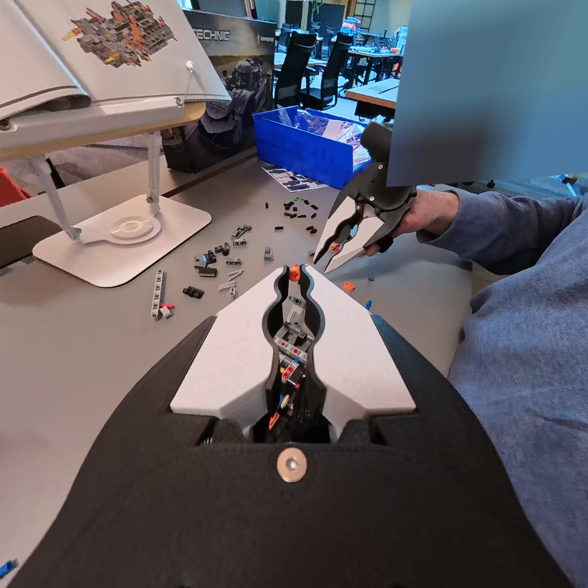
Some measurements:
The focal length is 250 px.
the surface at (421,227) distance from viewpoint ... 0.359 meters
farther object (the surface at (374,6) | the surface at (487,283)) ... The surface at (374,6)
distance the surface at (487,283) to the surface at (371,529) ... 0.517 meters
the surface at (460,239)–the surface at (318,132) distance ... 0.534 meters
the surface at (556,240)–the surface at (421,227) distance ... 0.143 meters
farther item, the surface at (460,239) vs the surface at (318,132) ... The surface at (318,132)
